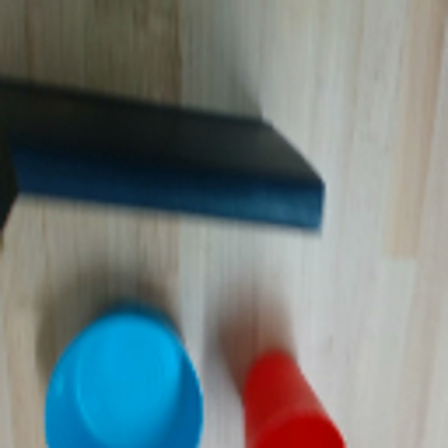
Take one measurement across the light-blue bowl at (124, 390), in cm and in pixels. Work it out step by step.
Physical span ≈ 11.1 cm
Opposite edges: (50, 379), (197, 379)
Span in pixels = 197 - 50 = 147 px
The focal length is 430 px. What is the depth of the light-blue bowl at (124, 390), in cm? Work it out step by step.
Depth = focal length × physical span / span in pixels = 430 × 11.1 / 147 = 32.5 cm
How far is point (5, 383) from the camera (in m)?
0.353
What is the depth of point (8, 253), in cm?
33.2
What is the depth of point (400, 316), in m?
0.371
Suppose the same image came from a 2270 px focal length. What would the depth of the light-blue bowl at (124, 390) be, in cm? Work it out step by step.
Depth = focal length × physical span / span in pixels = 2270 × 11.1 / 147 = 171.4 cm
